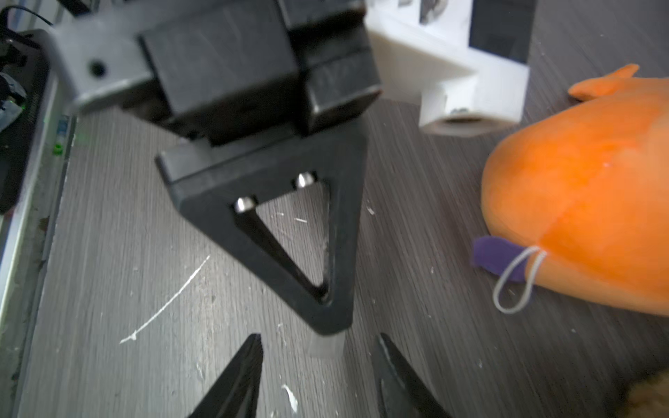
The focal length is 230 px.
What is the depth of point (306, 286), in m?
0.092
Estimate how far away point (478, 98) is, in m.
0.083
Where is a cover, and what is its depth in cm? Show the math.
Position in the image: (326, 348)
Edge pixels: (310, 340), (343, 346)
Apparent span = √((343 - 310)² + (346 - 340)²) = 34 px
Actual span ≈ 2.3 cm
Depth = focal length × actual span / apparent span = 230 × 2.3 / 34 = 15.6 cm
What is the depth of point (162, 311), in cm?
17.0
